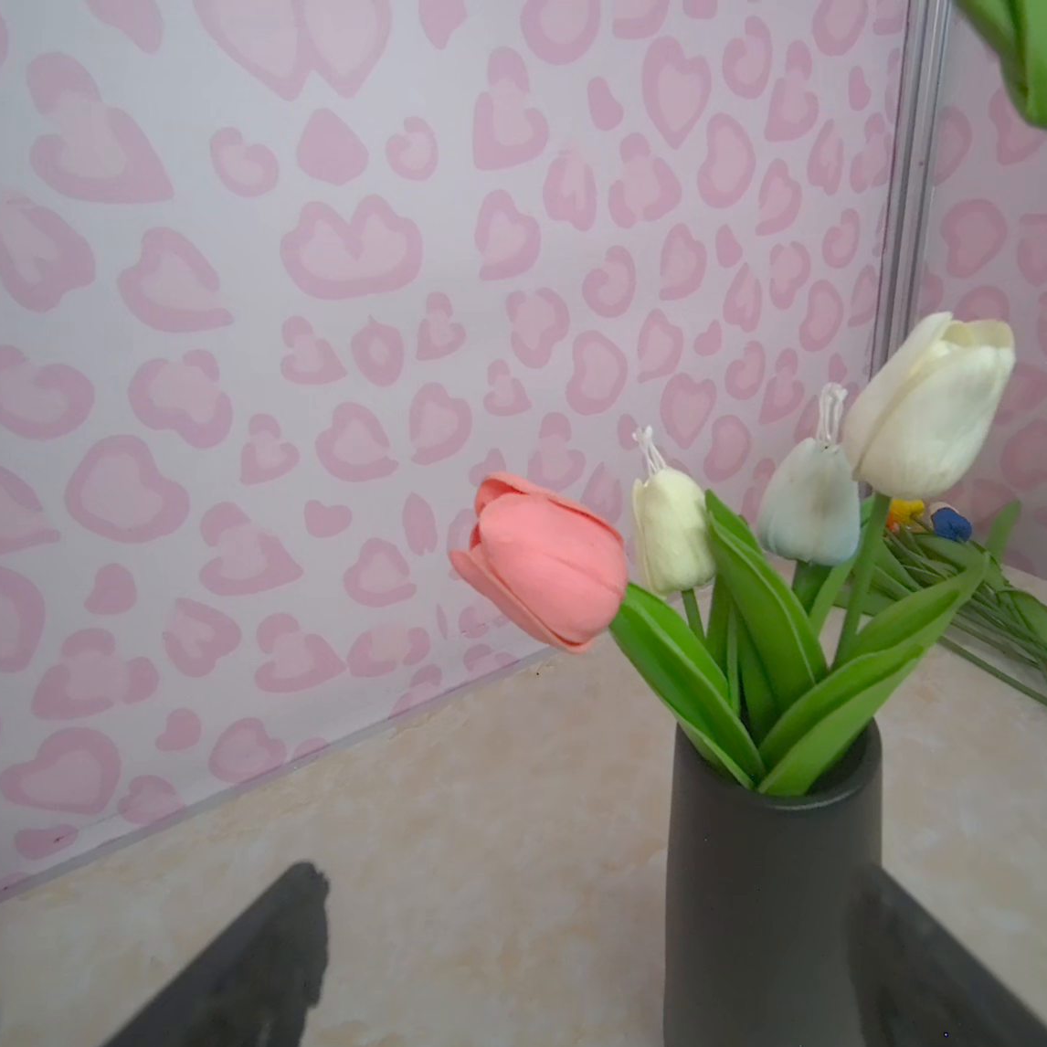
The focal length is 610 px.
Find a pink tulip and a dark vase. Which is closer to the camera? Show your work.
Pink tulip: at (543, 561), depth ≈ 14.4 cm
Dark vase: at (762, 1033), depth ≈ 23.6 cm
Depths: 14.4 < 23.6
Closer to the camera: pink tulip
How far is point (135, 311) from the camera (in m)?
0.407
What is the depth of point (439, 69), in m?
0.449
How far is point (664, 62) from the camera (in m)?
0.525
